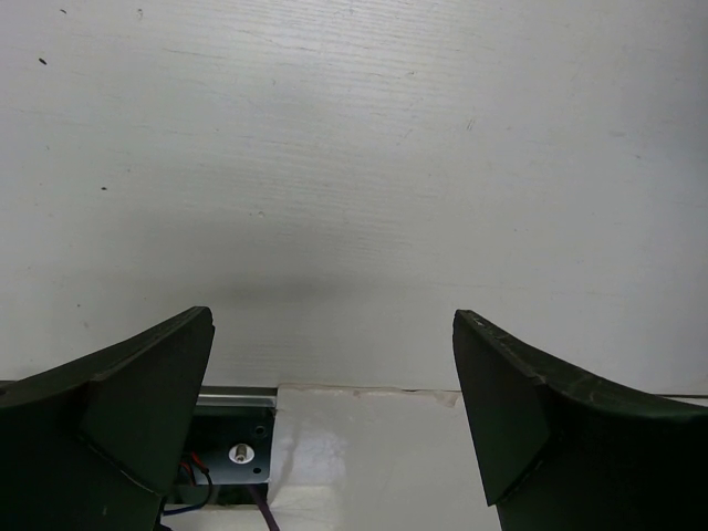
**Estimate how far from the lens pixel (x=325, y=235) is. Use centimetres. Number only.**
28.7

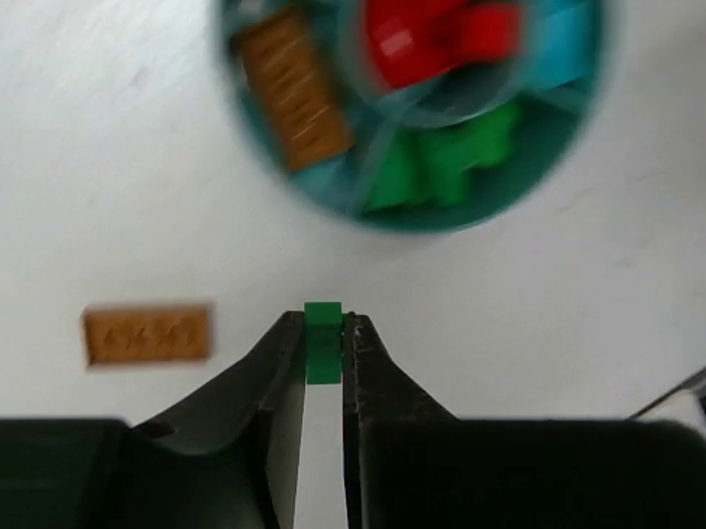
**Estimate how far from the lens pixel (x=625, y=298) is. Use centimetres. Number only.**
35.0

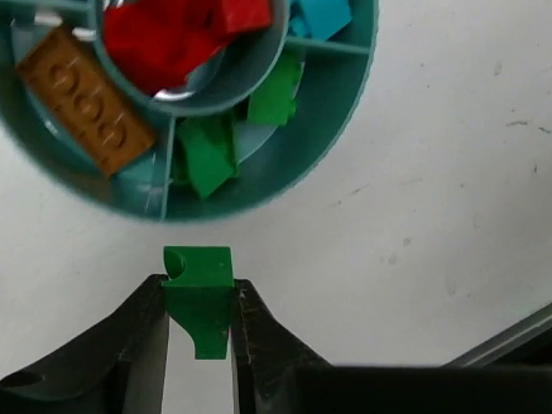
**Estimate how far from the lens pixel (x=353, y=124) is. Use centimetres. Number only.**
30.7

